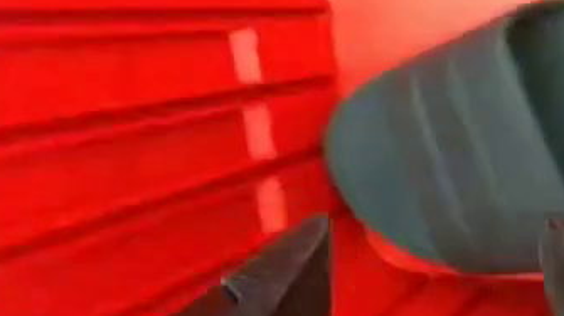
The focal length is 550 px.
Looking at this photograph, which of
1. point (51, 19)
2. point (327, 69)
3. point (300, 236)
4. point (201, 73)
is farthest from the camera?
point (327, 69)

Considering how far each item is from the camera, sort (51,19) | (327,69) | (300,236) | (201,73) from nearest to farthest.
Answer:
(300,236) < (51,19) < (201,73) < (327,69)

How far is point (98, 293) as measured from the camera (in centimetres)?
18.0

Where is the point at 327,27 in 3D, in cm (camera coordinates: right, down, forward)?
(2.2, -6.3, 26.1)

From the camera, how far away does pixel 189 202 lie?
0.666ft

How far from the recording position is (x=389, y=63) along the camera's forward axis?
249 mm

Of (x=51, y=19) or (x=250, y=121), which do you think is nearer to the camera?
(x=51, y=19)

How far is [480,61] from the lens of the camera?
0.544 ft

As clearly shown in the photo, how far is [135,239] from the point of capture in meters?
0.189

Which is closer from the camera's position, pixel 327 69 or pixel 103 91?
pixel 103 91

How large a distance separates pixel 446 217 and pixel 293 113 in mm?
84

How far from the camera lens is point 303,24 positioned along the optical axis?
24.8 centimetres

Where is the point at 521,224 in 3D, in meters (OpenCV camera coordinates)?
(0.077, 0.022, 0.167)

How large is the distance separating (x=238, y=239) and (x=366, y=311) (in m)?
0.060

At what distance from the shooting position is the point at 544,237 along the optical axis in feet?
0.322

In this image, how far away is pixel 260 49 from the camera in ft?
0.751

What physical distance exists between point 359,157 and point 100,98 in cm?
10.1

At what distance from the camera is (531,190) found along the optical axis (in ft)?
0.527

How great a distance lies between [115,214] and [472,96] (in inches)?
4.73

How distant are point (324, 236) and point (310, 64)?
166 millimetres

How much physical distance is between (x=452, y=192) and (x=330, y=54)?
10.5 cm

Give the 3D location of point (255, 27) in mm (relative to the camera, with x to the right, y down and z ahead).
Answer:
(-10, -53, 227)
